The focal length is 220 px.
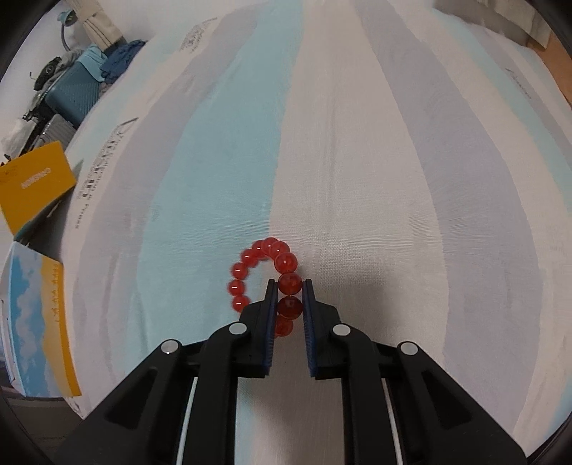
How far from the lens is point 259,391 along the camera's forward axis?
0.448 feet

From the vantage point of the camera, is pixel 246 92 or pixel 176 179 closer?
pixel 176 179

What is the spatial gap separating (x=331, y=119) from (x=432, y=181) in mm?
131

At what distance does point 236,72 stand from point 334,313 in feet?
1.369

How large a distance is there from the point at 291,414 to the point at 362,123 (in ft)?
0.951

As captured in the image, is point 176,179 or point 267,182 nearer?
point 267,182

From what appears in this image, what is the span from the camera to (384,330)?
0.459 feet

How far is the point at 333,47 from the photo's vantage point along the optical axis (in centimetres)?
31.0

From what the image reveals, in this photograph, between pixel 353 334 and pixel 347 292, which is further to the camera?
pixel 347 292

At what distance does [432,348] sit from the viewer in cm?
12.6

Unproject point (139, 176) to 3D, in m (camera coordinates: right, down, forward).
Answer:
(-0.214, -0.080, 0.247)

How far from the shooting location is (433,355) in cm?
12.4

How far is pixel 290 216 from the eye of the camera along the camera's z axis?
186 millimetres

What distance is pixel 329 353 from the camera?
0.069 metres

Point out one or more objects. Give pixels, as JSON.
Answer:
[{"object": "red bead bracelet", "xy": [264, 272]}]

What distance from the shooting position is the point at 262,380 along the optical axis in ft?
0.459

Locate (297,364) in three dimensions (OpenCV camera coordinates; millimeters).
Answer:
(4, 96, 141)

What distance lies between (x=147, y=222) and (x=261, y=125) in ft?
0.574
